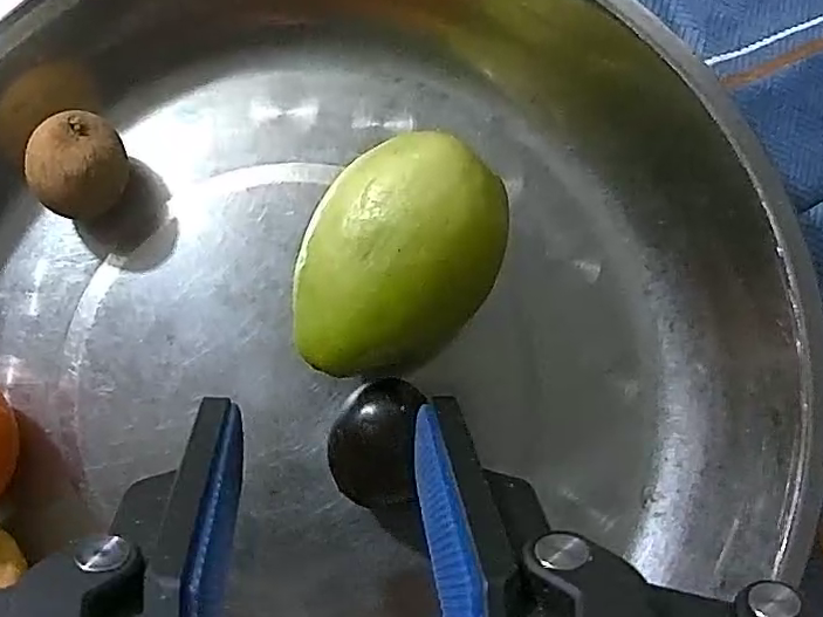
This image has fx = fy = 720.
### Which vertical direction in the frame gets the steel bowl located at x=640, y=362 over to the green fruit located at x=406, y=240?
up

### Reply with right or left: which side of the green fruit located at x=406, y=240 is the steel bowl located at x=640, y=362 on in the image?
right

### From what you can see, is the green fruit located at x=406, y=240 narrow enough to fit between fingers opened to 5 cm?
Yes

